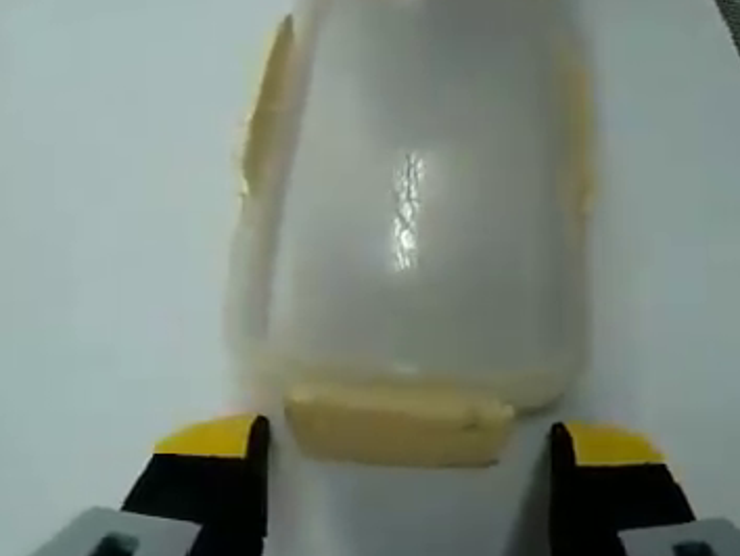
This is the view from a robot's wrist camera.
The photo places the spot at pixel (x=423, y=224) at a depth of 5.5 in.
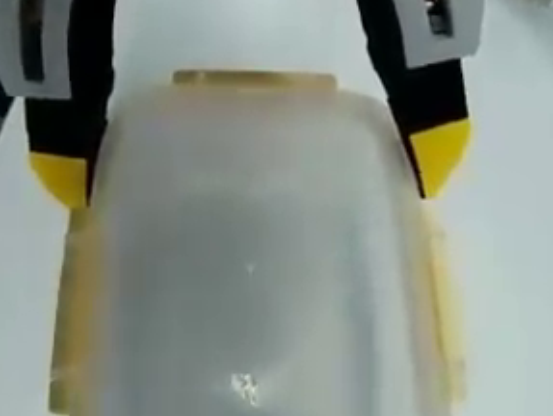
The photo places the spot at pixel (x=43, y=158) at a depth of 4.6 in.
